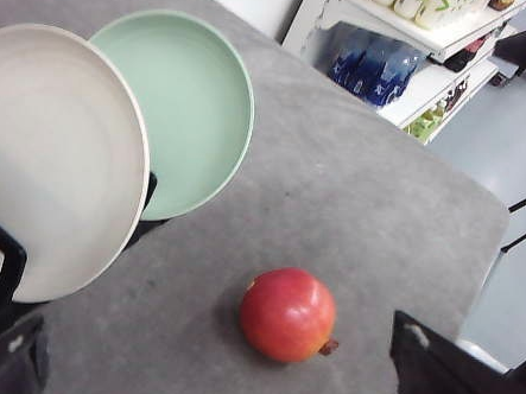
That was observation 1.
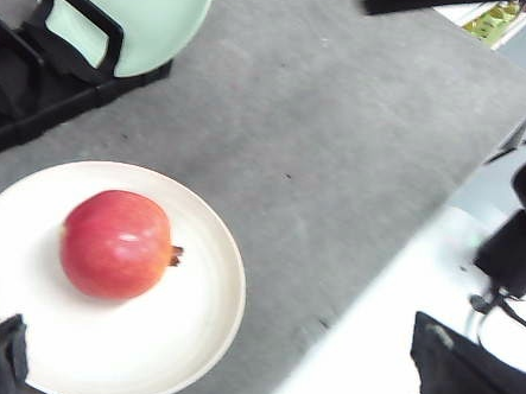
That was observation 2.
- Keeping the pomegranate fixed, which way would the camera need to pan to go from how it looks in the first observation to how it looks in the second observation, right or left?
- right
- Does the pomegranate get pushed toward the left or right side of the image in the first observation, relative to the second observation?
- right
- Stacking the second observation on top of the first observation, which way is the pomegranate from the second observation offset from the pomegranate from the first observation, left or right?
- left
